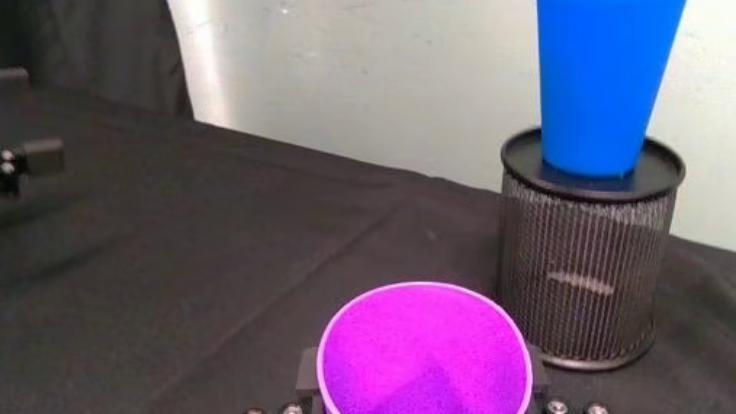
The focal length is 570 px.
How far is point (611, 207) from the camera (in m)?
0.241
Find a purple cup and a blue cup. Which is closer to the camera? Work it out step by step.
Purple cup: at (426, 375), depth ≈ 16.7 cm
Blue cup: at (606, 28), depth ≈ 22.6 cm
Compare the depths: 16.7 < 22.6
Closer to the camera: purple cup
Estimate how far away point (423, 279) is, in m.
0.356
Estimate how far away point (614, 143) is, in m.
0.253
